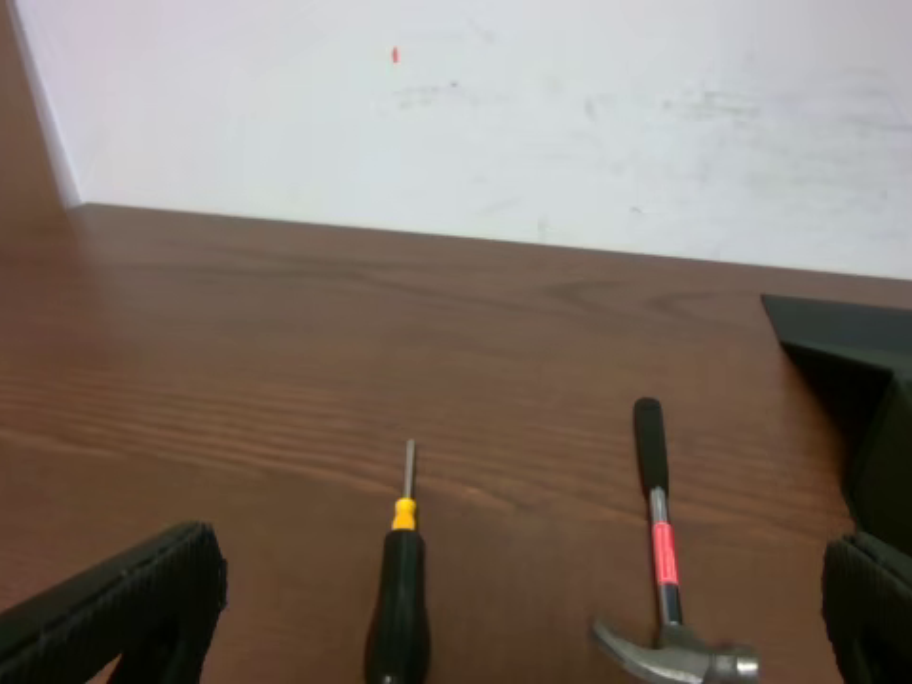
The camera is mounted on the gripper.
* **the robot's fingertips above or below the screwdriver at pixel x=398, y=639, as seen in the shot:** Above.
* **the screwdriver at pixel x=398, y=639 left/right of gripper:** Left.
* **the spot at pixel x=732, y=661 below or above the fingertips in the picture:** Below.
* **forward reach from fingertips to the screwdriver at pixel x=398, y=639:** 9.5cm.
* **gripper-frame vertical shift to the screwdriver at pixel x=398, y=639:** Down by 13.8cm.
